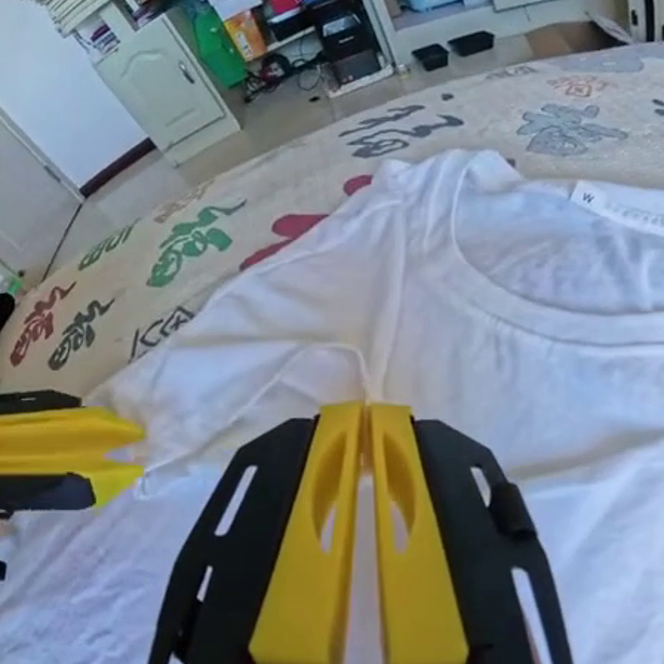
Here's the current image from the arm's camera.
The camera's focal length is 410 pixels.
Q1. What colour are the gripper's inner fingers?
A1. Yellow

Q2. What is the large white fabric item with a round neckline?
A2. It is a T-shirt.

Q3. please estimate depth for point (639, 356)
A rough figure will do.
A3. The range from the camera to point (639, 356) is 6 in.

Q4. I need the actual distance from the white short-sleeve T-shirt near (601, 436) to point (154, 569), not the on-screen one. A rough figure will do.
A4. The white short-sleeve T-shirt near (601, 436) and point (154, 569) sit about 8 in from each other.

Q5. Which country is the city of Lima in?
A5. Peru

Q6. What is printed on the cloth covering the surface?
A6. Colourful character-like designs

